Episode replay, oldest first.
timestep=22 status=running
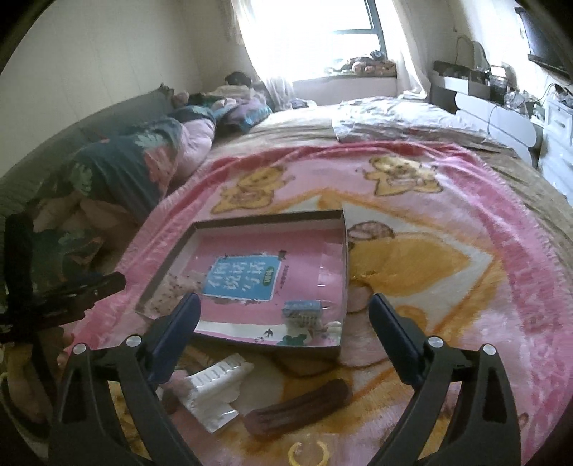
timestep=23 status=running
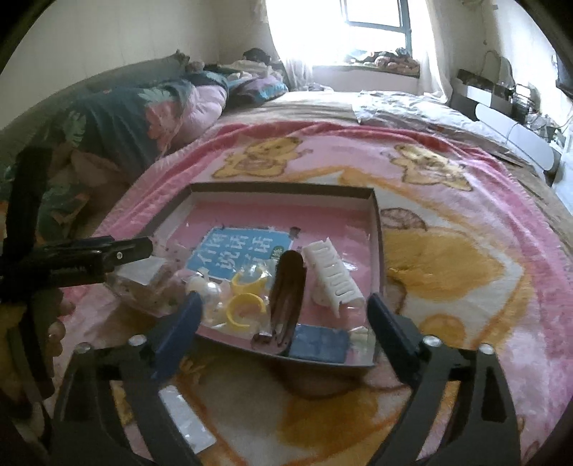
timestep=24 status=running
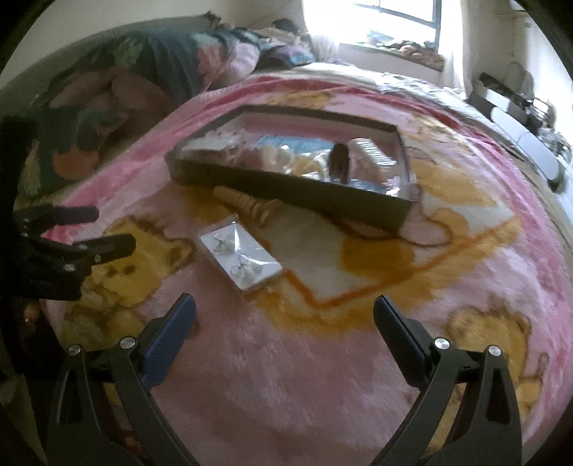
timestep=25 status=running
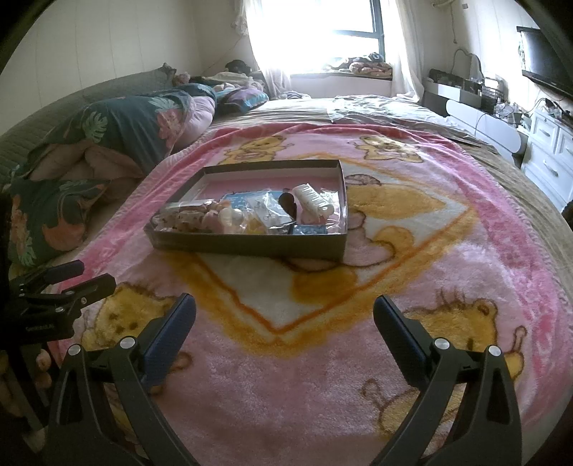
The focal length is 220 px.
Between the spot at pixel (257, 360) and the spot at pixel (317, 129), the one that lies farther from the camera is the spot at pixel (317, 129).
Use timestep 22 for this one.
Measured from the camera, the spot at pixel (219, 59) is 80in away.
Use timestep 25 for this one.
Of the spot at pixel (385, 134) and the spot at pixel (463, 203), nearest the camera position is the spot at pixel (463, 203).
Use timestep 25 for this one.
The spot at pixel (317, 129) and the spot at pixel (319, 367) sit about 28in from each other.
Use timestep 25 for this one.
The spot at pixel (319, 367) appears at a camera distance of 6in.
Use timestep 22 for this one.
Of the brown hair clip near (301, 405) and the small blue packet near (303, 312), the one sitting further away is the small blue packet.
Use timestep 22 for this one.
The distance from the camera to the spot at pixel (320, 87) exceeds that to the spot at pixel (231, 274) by 74in.
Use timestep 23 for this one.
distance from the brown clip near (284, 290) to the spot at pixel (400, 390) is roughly 6in
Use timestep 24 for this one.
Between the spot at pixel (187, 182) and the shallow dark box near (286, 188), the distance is 5in.
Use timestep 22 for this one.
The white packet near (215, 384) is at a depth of 7in.
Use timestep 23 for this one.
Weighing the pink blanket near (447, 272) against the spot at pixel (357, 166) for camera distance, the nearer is the pink blanket near (447, 272).
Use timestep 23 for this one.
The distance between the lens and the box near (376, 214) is 10in.
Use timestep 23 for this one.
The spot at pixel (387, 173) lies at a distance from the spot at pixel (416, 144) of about 9in.
